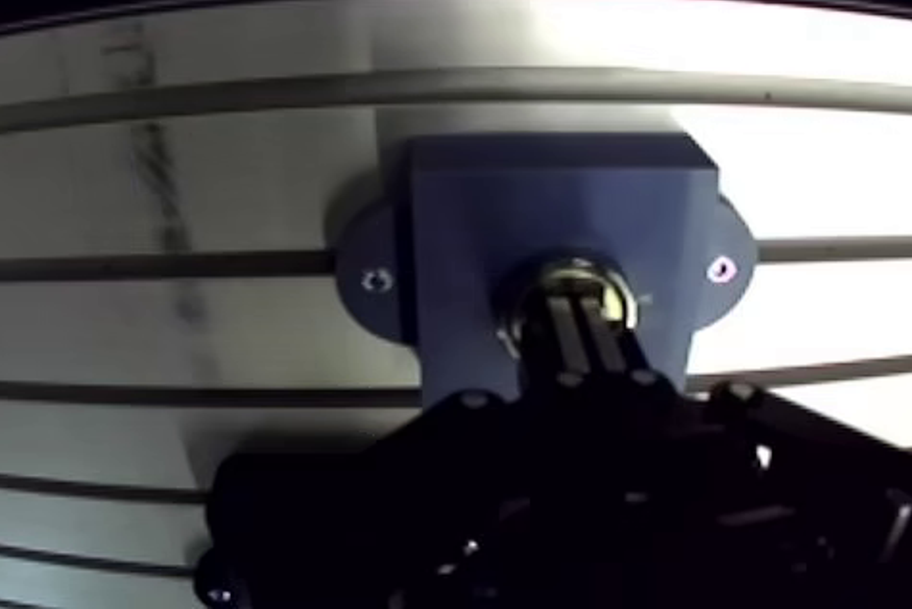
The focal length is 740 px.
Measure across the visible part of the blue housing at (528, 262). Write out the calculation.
True size ≈ 11.7 cm
Endpoints: (337, 278), (754, 244)
Apparent size = √((754 − 337)² + (278 − 244)²) = 418 px
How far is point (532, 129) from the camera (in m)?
0.188
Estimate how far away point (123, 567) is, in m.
0.283
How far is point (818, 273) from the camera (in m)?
0.212
